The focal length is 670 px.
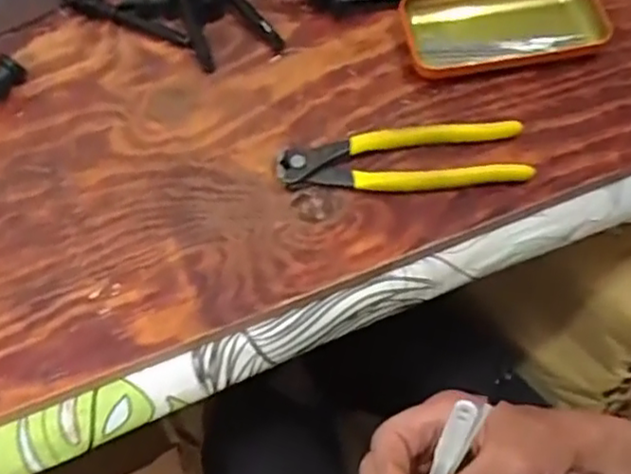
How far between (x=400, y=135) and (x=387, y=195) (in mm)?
45

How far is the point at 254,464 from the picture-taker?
681 millimetres

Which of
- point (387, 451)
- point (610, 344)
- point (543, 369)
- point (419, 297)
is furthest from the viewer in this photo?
point (543, 369)

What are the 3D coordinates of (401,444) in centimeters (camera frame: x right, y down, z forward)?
(4.5, 10.9, 35.5)

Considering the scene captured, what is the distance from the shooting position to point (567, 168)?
0.457 metres

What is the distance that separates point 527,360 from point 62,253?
52.5cm

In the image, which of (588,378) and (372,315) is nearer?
(372,315)

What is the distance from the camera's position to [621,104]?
1.596ft

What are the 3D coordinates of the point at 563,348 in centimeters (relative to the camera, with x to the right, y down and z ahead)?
(25.4, 11.4, 68.9)

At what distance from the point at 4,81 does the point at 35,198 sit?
0.338 ft

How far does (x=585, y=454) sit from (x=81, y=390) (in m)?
0.304

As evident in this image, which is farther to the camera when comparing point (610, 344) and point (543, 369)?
point (543, 369)

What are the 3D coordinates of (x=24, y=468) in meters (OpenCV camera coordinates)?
(-0.177, 0.140, 0.408)

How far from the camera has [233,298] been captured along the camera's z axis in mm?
423

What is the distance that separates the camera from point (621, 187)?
1.544 feet

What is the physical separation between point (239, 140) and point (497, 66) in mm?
197

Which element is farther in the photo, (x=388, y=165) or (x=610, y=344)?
(x=610, y=344)

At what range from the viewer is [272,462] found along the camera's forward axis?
2.248 ft

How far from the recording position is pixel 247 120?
19.29 inches

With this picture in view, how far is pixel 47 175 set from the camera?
47.7 centimetres

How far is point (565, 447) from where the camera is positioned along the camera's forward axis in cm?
39.5

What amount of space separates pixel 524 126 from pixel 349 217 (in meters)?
0.140

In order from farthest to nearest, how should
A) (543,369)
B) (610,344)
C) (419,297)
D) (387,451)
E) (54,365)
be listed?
(543,369) → (610,344) → (419,297) → (54,365) → (387,451)
